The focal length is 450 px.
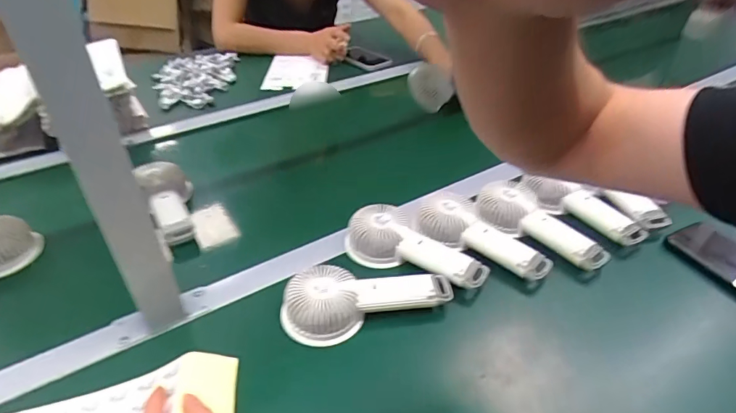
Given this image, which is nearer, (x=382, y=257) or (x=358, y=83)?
(x=382, y=257)

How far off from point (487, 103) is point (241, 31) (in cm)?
114.2

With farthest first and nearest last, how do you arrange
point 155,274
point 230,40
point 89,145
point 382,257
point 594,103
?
point 230,40
point 382,257
point 155,274
point 89,145
point 594,103

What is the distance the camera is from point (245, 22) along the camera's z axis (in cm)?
116.7

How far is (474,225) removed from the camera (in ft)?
1.876

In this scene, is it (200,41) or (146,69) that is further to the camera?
(200,41)

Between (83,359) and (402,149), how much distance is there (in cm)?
60.9

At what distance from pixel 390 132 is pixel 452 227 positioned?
31.6cm

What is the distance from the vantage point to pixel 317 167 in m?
0.824

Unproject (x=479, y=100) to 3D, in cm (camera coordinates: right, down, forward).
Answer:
(5.8, -5.5, 23.3)

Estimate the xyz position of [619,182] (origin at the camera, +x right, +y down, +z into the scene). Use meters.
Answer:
(0.173, -0.017, 0.310)

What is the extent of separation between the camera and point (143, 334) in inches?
18.89

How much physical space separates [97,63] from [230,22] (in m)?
0.465

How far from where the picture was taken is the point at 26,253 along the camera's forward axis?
0.570m

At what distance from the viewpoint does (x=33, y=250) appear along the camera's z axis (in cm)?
57.7

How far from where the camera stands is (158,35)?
231.2 centimetres

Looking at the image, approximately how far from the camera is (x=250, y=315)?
496mm

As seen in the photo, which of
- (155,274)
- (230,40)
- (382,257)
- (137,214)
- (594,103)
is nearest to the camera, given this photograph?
(594,103)

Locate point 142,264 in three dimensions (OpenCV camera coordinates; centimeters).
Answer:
(-21.7, 5.6, 43.3)

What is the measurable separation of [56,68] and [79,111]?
0.113 ft

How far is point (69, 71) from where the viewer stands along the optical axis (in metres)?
0.306

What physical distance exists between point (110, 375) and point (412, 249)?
349 millimetres

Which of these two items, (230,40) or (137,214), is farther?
(230,40)
